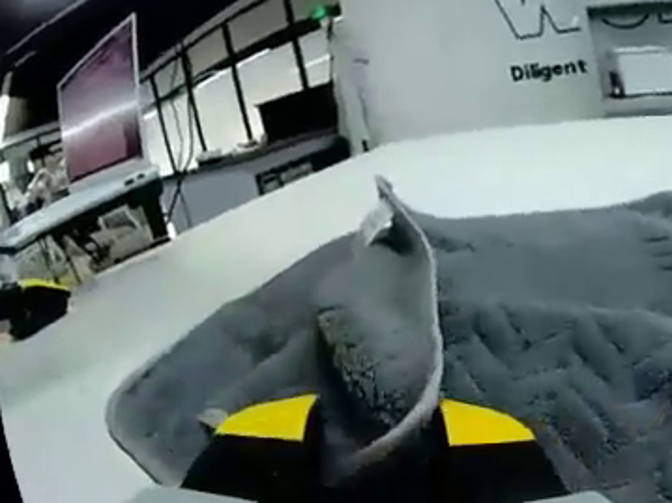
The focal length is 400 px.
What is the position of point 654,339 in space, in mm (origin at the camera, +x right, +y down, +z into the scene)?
(134, 41, 127)

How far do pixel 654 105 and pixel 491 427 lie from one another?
7.562 feet

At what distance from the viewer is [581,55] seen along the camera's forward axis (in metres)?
1.982

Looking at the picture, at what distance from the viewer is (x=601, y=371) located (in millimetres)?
132

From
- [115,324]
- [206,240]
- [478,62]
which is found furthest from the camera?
[478,62]

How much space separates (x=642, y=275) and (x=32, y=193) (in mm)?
5104

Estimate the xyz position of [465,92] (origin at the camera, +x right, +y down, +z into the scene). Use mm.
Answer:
(913, -1129, 2556)

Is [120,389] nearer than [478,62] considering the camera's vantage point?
Yes

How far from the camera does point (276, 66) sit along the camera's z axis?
4.092 meters

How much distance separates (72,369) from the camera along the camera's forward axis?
0.956 feet

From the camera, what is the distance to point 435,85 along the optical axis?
8.645ft

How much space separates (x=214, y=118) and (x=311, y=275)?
17.162 feet

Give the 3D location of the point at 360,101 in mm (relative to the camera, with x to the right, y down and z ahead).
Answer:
(163, -1049, 2643)

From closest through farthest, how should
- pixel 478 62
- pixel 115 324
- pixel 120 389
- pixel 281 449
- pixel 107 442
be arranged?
pixel 281 449
pixel 107 442
pixel 120 389
pixel 115 324
pixel 478 62

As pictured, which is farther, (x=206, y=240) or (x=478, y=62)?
(x=478, y=62)

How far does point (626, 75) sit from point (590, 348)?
2.299 m

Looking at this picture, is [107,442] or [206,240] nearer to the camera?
[107,442]

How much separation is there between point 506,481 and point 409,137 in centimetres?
302.9

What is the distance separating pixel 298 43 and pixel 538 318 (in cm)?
430.4

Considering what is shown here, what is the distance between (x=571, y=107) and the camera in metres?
2.182

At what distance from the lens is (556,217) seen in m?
0.309

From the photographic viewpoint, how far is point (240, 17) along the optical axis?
4.078 metres

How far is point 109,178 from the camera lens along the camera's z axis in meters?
0.564
